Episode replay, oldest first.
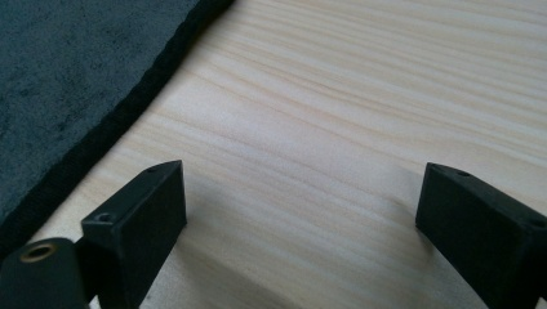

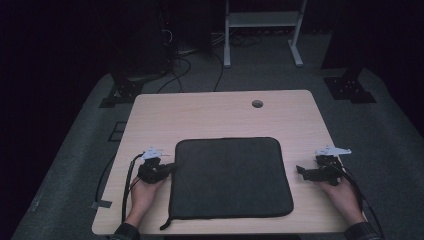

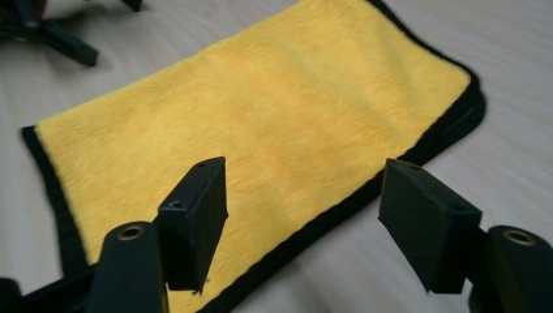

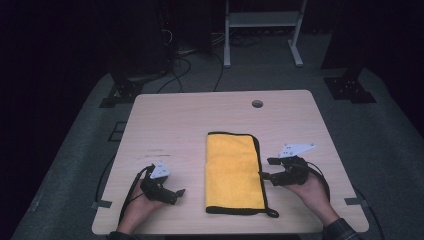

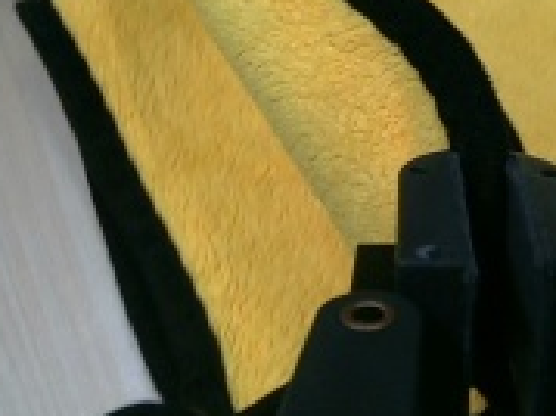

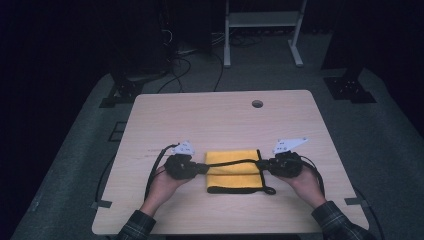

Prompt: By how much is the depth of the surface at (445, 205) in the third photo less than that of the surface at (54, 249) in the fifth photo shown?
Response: 13.2 centimeters

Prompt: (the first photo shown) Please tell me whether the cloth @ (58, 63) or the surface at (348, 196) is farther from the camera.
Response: The cloth @ (58, 63)

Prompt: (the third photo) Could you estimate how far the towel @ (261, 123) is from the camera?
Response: 20.9 centimeters

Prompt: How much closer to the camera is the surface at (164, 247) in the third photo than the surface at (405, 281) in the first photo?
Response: 2.3 centimeters

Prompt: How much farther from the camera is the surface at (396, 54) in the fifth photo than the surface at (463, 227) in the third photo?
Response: 4.4 centimeters

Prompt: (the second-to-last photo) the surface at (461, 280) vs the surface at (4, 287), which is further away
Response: The surface at (4, 287)

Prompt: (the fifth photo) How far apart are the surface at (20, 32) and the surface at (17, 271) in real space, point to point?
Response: 9.6 centimeters

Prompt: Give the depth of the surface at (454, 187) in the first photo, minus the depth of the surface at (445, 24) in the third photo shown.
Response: -18.3 centimeters

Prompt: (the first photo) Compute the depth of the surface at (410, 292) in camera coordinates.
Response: 9.0 centimeters

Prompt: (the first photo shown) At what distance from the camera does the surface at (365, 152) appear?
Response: 11.5 centimeters

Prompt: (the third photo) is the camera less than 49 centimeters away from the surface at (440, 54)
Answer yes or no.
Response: Yes

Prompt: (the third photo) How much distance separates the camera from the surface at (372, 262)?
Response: 15.3 centimeters

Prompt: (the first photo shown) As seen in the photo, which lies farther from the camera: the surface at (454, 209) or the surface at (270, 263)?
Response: The surface at (270, 263)

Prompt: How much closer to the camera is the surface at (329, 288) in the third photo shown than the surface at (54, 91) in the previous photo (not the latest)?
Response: 8.5 centimeters

